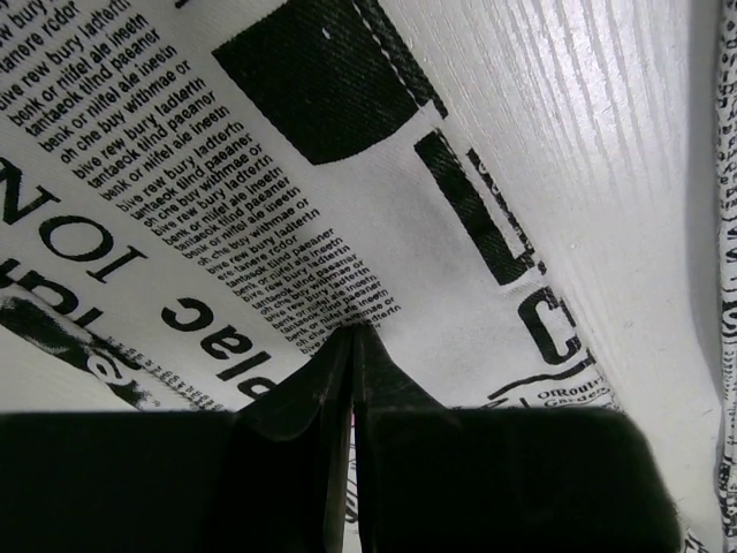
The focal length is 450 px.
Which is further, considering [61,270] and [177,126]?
[61,270]

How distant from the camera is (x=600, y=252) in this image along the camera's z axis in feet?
0.41

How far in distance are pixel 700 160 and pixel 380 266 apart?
8.1 centimetres

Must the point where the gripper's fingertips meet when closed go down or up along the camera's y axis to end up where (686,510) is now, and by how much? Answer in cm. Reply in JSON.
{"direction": "down", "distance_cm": 11.4}

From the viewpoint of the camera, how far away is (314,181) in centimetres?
10.5

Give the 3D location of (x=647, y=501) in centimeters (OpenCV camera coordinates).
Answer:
(1.9, 1.5, 3.1)

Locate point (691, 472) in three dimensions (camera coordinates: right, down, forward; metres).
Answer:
(0.161, 0.096, 0.225)

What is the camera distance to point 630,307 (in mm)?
140

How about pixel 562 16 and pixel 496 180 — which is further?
pixel 496 180

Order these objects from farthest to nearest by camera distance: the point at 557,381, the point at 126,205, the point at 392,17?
the point at 557,381 → the point at 126,205 → the point at 392,17

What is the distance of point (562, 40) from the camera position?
8.8 centimetres

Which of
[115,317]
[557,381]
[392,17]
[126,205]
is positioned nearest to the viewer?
[392,17]

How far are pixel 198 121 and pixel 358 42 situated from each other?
37mm

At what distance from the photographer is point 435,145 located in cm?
10.2

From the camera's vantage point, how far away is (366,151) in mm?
101

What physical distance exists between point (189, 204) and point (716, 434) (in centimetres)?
23.6

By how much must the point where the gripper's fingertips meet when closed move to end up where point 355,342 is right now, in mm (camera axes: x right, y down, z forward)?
(1, 0, -27)

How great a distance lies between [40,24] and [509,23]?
87 mm

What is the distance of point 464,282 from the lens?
0.13 m

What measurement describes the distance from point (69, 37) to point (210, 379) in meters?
0.10

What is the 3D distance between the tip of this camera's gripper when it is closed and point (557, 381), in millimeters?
78

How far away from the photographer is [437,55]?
8.9cm

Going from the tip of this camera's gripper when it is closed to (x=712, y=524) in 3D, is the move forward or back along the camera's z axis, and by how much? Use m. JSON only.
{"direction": "forward", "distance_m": 0.124}

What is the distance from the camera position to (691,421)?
191mm

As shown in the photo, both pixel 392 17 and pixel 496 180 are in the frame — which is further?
pixel 496 180

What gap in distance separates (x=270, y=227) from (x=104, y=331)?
62 mm

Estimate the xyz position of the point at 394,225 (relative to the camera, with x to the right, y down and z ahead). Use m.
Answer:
(0.006, -0.015, 0.114)
